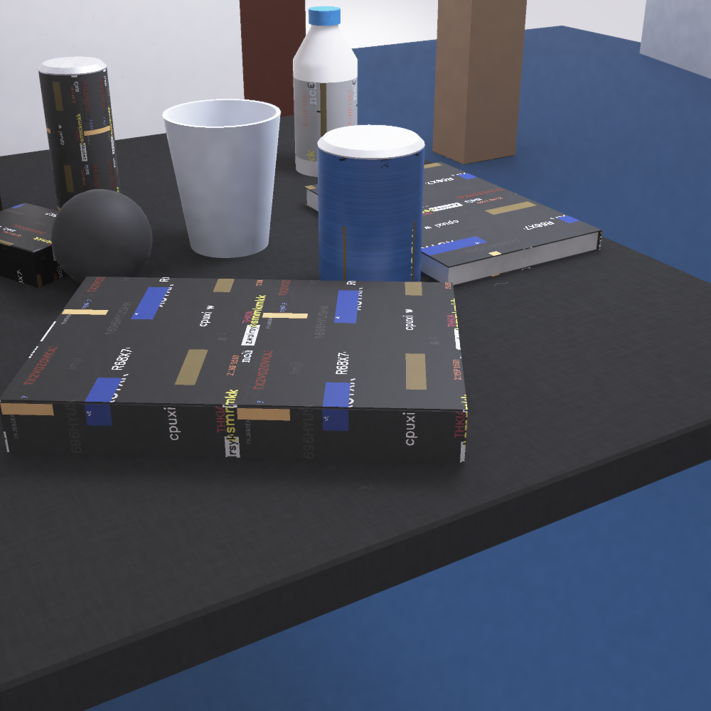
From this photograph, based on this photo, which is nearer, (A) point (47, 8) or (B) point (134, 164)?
(B) point (134, 164)

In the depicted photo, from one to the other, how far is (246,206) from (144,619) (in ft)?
1.352

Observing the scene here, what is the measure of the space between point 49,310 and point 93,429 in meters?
0.199

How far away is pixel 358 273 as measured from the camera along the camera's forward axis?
70.0 cm

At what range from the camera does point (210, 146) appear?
0.737 meters

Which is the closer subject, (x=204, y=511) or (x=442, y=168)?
(x=204, y=511)

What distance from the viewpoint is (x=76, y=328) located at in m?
0.603

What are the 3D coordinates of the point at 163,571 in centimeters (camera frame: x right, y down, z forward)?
(-8.6, 9.7, 45.2)

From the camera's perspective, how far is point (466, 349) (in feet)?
2.128

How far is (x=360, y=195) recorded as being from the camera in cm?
67.4

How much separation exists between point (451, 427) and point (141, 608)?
183 mm

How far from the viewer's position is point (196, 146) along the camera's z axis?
29.09 inches

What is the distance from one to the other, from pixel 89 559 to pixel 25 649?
2.30 inches

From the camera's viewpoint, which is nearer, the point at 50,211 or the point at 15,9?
the point at 50,211

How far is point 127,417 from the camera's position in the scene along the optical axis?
1.728ft

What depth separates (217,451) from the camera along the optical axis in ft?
1.753

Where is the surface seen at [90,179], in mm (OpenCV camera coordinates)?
(-216, -143, 820)
